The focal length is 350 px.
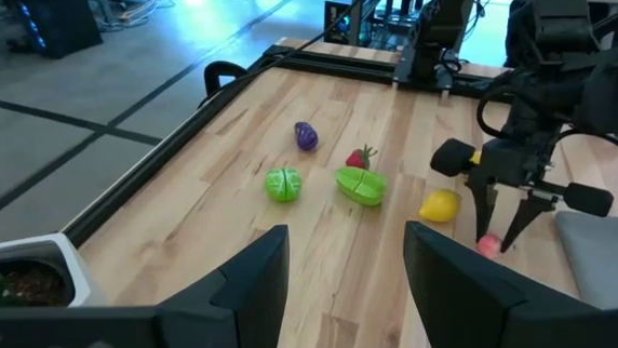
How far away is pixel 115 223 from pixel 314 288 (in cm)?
28.4

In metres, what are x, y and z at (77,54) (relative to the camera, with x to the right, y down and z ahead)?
(-1.962, -1.012, 2.965)

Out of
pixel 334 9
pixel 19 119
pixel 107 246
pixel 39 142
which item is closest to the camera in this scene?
pixel 107 246

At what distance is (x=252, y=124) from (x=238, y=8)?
12.438ft

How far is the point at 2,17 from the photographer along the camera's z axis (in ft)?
9.16

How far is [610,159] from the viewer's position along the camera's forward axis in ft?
1.89

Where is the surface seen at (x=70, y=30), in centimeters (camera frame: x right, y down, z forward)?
(-198.2, -119.2, 291.5)

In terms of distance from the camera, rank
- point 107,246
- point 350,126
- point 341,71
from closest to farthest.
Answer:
point 107,246 → point 350,126 → point 341,71

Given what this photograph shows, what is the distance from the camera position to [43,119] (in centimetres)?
221.1

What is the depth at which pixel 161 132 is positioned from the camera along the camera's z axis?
211.1 centimetres

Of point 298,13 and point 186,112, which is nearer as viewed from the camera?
point 186,112

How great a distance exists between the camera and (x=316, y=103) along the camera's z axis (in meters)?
0.72

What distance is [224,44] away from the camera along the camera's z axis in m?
3.12

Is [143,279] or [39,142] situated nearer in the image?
[143,279]

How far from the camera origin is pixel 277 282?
8.5 cm

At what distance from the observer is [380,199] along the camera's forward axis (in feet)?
1.58

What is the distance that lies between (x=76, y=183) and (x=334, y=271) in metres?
1.81

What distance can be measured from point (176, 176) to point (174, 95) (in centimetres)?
211.2

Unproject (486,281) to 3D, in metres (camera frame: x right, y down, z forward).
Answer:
(0.034, 0.021, 0.066)

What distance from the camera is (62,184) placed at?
1.76m

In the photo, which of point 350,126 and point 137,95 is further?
point 137,95

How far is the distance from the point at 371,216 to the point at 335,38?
245.9cm

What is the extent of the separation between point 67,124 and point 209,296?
2.60 metres
